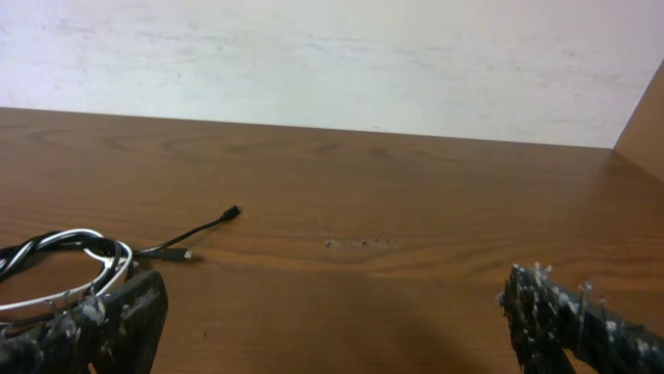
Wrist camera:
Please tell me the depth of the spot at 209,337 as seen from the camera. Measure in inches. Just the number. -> 10.3
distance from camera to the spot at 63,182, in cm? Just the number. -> 42.2
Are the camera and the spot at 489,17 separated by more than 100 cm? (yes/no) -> no
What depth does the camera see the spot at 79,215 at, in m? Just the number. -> 0.371
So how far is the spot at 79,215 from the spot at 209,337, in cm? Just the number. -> 23.0
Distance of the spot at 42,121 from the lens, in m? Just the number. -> 0.571
